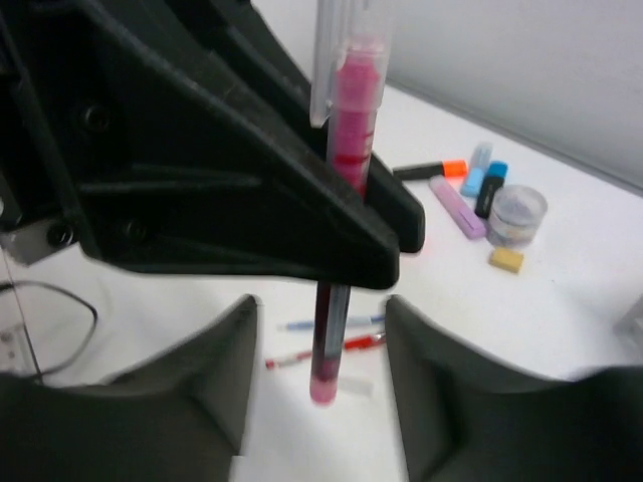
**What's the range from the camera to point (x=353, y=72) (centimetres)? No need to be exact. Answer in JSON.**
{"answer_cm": 8}

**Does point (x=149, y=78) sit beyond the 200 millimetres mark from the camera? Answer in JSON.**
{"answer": false}

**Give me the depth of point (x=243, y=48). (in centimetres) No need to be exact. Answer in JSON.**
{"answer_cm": 10}

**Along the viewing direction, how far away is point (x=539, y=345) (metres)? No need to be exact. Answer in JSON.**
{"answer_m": 0.40}

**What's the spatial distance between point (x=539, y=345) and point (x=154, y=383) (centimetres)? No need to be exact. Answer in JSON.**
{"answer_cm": 42}

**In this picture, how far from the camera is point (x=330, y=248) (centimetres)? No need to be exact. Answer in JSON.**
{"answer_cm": 9}

